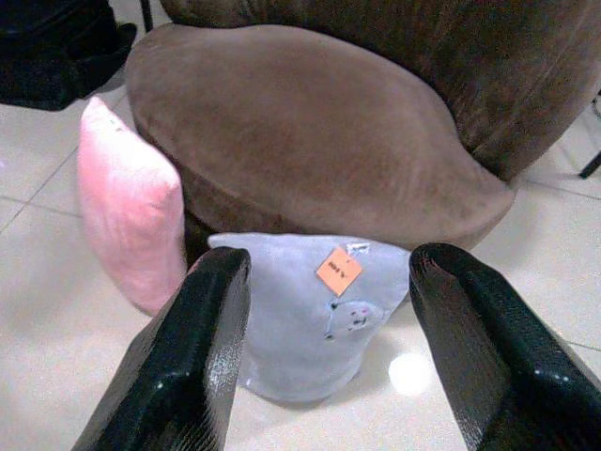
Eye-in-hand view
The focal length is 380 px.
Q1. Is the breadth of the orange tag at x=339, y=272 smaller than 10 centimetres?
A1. Yep.

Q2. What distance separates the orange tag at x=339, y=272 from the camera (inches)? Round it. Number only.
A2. 20

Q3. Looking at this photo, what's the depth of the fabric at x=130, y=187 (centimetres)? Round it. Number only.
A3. 57

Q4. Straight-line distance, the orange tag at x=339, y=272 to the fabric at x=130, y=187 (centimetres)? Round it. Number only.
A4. 34

